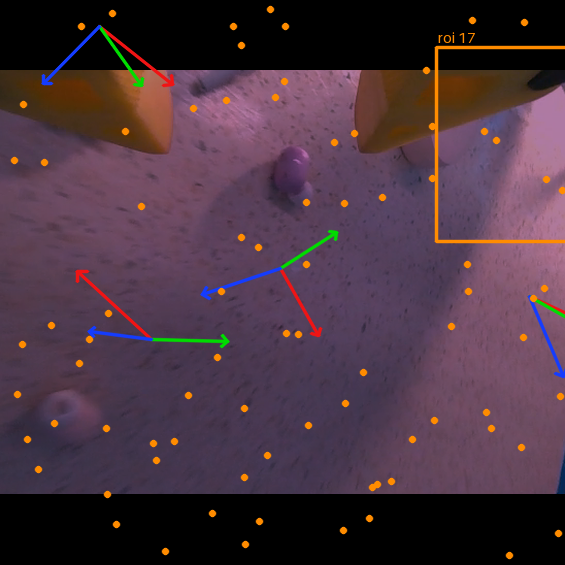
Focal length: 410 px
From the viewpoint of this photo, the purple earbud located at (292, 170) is 0.18 m away.
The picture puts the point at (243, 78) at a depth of 0.18 m.
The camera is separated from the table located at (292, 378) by 0.21 m.
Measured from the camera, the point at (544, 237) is 0.39 m away.
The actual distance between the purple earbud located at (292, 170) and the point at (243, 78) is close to 0.05 m.
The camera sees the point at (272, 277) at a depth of 0.20 m.
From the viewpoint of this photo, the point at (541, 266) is 0.39 m away.
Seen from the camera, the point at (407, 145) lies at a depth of 0.24 m.
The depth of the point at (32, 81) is 0.06 m.
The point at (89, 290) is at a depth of 0.15 m.
